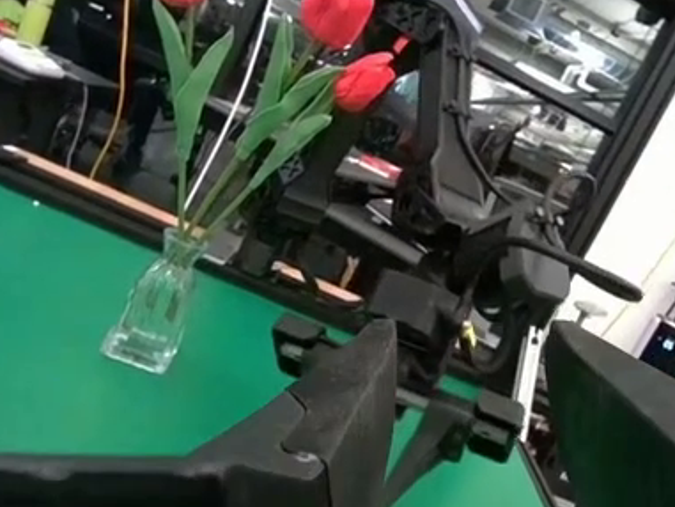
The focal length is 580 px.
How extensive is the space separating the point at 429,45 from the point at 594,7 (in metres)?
3.697

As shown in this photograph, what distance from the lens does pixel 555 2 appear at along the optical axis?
3575 mm

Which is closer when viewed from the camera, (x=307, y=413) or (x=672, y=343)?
(x=307, y=413)

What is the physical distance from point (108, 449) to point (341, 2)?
319 mm

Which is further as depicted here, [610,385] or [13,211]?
[13,211]

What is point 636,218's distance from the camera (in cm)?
318.9

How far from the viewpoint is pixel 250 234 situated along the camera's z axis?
0.752 metres

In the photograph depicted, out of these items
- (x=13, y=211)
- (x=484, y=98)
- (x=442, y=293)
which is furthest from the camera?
(x=484, y=98)

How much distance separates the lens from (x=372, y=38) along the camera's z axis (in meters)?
0.570

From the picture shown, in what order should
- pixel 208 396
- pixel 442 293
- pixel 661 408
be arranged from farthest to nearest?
pixel 208 396, pixel 442 293, pixel 661 408

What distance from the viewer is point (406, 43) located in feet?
1.840

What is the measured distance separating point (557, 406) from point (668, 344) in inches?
83.35

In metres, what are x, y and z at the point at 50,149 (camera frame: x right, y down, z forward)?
(-1.030, -0.377, 2.208)

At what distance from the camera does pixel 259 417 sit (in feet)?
0.230

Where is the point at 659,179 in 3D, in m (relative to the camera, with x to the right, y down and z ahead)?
(1.872, -0.428, 3.126)

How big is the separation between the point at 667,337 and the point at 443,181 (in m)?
1.783

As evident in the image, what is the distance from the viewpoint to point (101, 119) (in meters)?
2.541

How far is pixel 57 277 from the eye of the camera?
0.574m

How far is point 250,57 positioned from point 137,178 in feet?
7.694

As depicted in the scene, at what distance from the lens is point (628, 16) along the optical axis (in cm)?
356.6

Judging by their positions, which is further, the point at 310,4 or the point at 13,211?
the point at 13,211

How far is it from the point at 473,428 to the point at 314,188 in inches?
15.84

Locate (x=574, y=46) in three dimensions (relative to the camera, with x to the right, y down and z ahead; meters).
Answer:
(1.582, -1.378, 3.649)
